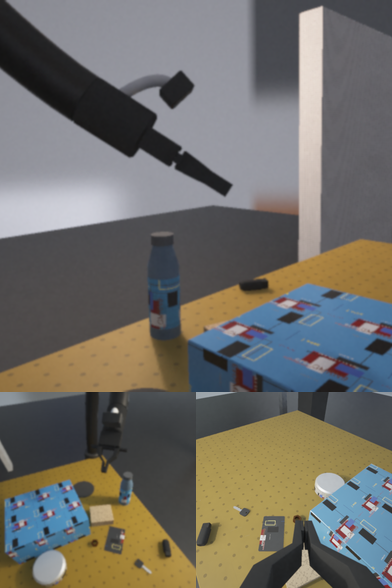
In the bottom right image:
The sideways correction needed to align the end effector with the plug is 20.8 cm left.
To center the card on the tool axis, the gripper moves 6.1 cm left and 12.0 cm down.
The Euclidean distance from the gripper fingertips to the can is 27.7 cm.
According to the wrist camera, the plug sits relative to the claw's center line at 11.1 cm down.
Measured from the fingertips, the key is 28.0 cm away.
